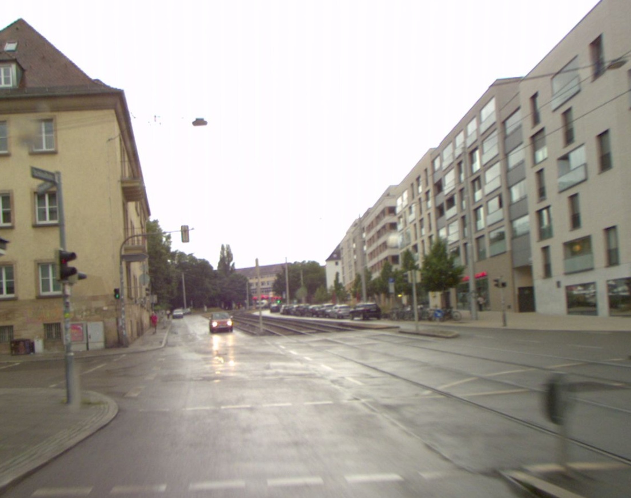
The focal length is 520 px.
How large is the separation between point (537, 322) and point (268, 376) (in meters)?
19.7

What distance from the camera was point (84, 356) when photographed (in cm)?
2103

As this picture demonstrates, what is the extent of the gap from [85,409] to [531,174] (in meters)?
41.4

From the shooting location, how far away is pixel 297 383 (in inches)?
392

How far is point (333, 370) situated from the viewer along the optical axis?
11894 mm

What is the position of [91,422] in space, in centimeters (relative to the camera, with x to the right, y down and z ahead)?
(-362, 277, 760)

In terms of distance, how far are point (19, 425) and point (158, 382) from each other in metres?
5.54

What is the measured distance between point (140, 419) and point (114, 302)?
1928 centimetres

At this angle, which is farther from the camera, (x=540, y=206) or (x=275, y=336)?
(x=540, y=206)

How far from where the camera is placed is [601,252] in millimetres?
35102

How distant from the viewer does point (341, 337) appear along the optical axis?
73.9 ft

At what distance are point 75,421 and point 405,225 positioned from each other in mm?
77576

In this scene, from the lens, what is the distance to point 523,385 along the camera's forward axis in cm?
898

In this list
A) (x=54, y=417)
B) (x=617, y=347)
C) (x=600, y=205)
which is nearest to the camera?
(x=54, y=417)

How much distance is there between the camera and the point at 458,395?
27.2 feet

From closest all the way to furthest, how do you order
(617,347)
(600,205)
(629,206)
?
(617,347) → (629,206) → (600,205)

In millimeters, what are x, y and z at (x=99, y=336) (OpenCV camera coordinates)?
(-11243, 4534, 25000)

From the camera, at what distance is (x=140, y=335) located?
33727 mm

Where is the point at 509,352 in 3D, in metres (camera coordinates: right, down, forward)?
(4.79, 2.74, 13.77)

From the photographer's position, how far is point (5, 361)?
2012 centimetres

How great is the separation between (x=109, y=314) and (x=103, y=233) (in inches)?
168

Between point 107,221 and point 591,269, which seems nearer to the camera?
point 107,221

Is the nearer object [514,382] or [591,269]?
[514,382]
